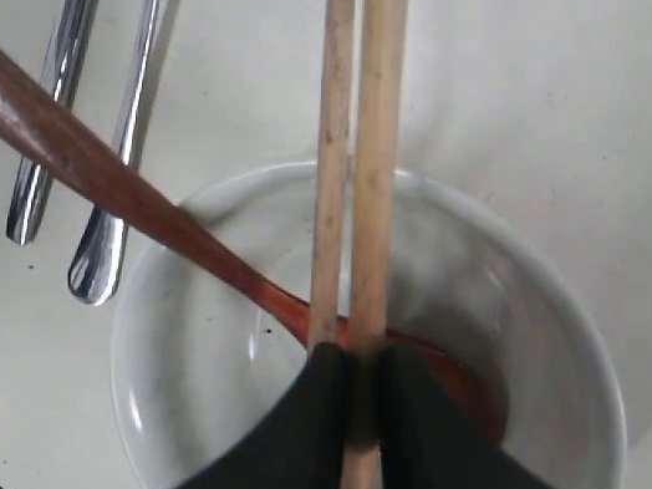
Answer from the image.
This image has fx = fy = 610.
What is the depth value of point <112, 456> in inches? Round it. 10 inches
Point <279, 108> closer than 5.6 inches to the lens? No
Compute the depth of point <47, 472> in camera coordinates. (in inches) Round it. 11 inches
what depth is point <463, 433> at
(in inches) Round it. 3 inches
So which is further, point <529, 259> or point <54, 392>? Point <54, 392>
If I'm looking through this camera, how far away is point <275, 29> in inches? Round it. 7 inches
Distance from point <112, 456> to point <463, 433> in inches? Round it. 8 inches
